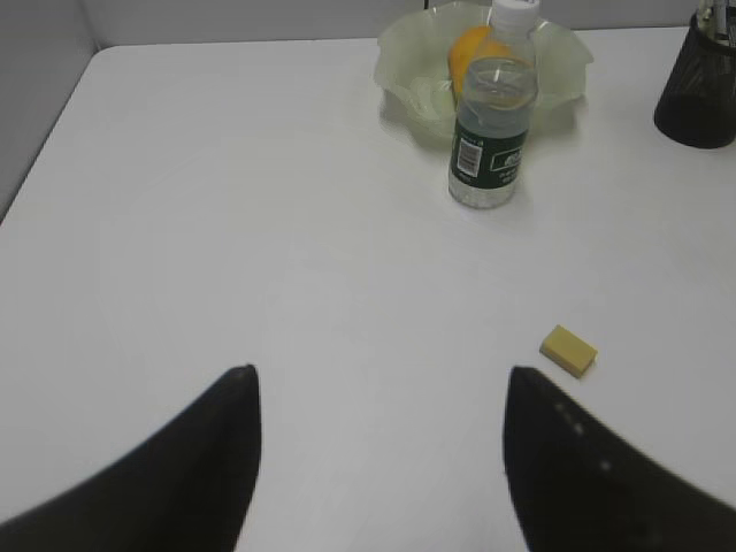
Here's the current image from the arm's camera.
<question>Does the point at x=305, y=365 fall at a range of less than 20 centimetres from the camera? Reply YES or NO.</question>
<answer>NO.</answer>
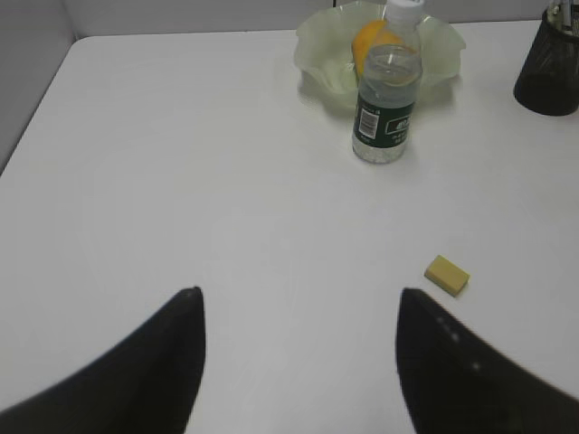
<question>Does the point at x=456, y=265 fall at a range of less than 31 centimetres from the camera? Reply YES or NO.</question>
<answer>NO.</answer>
